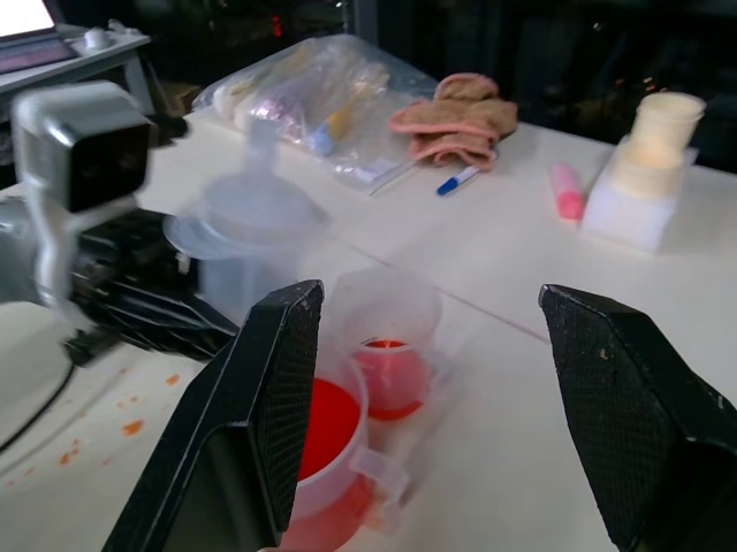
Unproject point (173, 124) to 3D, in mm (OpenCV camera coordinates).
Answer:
(-96, -76, 230)

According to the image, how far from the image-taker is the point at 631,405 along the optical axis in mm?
66

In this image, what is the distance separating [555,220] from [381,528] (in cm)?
37.9

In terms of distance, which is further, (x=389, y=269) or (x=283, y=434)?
(x=389, y=269)

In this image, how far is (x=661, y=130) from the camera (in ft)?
1.494

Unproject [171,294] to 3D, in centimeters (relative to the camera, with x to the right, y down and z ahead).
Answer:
(-8.0, 0.9, 18.8)

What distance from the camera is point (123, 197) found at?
0.201 meters

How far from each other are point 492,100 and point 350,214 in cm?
29.2

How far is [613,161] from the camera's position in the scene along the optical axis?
1.541 ft

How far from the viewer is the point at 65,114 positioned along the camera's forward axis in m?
0.172

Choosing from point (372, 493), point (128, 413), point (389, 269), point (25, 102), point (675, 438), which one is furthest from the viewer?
point (389, 269)

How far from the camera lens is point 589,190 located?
1.771ft

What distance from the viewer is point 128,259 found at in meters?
0.195

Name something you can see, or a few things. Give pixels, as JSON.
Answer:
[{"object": "beaker", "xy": [344, 477]}, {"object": "smaller clear cup", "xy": [385, 328]}]

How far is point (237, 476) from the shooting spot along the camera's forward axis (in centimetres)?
6.1

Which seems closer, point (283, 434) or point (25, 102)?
point (283, 434)

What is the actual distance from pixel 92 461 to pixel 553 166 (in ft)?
1.913

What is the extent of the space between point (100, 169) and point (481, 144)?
1.626ft
